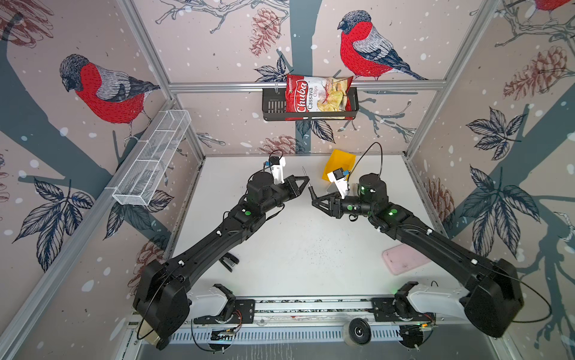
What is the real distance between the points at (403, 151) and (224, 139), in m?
1.027
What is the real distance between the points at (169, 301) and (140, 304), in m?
0.091
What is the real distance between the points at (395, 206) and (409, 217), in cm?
5.4
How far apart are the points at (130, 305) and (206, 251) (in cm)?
54.1
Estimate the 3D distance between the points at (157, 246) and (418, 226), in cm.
94.7
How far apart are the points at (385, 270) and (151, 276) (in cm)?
77.9
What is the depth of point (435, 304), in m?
0.556
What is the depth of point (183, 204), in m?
1.093
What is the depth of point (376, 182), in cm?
58.8
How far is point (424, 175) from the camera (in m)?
1.140
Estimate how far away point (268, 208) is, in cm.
62.3
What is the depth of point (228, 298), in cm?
64.3
